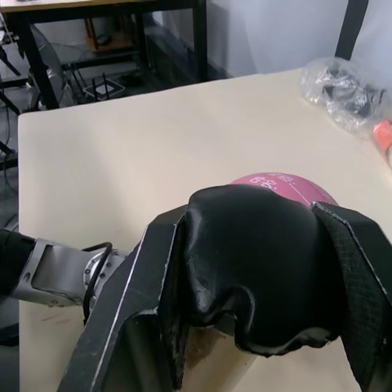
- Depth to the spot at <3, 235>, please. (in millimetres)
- Maybe 322 millimetres.
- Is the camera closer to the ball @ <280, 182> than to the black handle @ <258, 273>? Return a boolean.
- false
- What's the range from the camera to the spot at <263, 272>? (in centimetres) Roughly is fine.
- Somewhere near 7 centimetres.
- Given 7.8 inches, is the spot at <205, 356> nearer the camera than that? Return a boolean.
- true
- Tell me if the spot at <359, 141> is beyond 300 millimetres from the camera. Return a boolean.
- true
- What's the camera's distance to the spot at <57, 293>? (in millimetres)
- The camera is 326 millimetres from the spot at <57, 293>.
